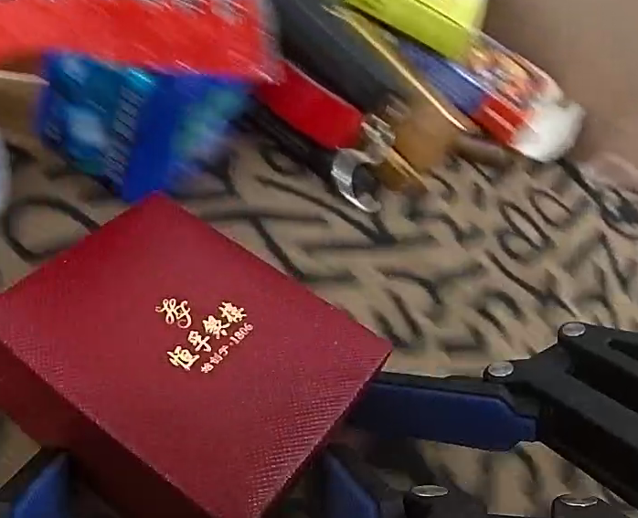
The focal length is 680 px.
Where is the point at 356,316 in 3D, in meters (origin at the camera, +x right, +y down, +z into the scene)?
(0.013, 0.020, 0.235)

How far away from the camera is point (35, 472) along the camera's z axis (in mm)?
123

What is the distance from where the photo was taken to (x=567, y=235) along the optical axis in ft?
1.11

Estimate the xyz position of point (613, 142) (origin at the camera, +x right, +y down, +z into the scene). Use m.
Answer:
(0.174, -0.068, 0.370)

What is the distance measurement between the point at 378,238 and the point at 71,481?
0.17 meters

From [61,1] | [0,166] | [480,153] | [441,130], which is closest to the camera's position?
[61,1]

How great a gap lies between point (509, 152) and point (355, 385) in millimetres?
258

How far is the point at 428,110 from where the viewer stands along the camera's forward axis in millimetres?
309

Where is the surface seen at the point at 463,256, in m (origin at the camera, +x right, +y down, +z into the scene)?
(0.062, -0.002, 0.288)

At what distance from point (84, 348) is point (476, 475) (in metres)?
0.13

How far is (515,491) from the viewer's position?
0.676 ft

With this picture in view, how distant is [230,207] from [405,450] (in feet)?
0.36

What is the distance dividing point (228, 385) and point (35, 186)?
0.12 meters

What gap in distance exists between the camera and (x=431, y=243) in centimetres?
28.6

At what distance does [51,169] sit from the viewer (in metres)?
0.23

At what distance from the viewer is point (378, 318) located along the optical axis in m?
0.24

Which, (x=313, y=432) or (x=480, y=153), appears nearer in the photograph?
(x=313, y=432)

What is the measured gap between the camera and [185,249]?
173 millimetres

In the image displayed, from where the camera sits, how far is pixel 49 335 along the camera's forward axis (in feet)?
0.47

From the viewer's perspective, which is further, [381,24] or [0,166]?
[381,24]

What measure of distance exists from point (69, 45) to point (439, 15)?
23.9 centimetres

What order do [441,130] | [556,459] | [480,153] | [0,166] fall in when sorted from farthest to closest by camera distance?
[480,153], [441,130], [556,459], [0,166]

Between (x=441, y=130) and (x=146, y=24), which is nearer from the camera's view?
(x=146, y=24)
